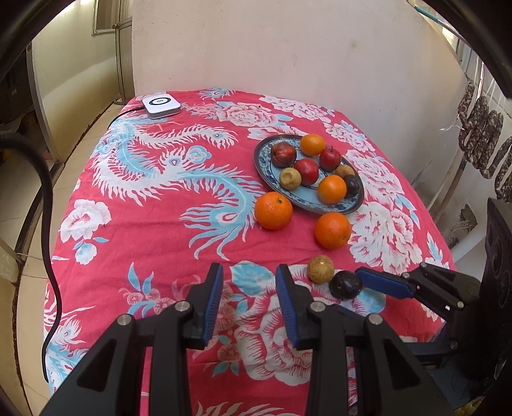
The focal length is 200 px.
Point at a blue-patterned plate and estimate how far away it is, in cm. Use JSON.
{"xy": [304, 197], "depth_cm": 21.0}
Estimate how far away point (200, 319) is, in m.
0.072
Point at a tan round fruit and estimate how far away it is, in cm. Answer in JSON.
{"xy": [320, 268], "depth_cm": 14.2}
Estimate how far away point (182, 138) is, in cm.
24.6
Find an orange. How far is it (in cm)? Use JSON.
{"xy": [272, 208], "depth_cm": 16.3}
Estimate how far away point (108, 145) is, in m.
0.220
